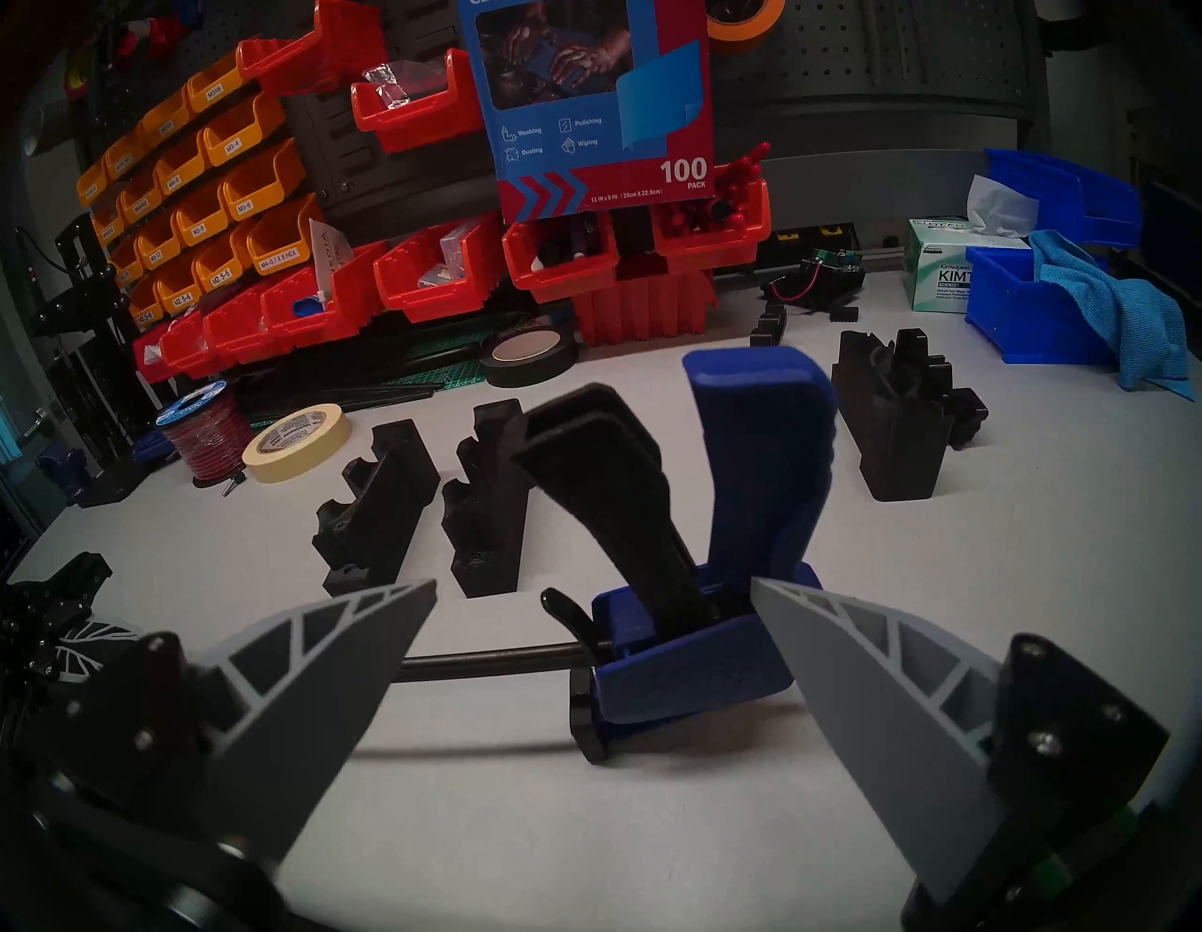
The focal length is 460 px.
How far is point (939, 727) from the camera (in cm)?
5.1
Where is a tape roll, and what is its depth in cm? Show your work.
Position in the image: (265, 451)
Edge pixels: (248, 469), (345, 417)
Span in pixels = sqrt((345 - 248)**2 + (469 - 417)**2) = 110 px
Actual span ~ 10.9 cm
Depth = focal length * actual span / span in pixels = 460 * 10.9 / 110 = 45.6 cm
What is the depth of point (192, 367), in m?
0.52
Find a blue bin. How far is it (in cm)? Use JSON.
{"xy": [1028, 318], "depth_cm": 31.7}
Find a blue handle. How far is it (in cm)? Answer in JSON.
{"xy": [766, 399], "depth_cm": 8.8}
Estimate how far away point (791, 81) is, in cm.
44.2
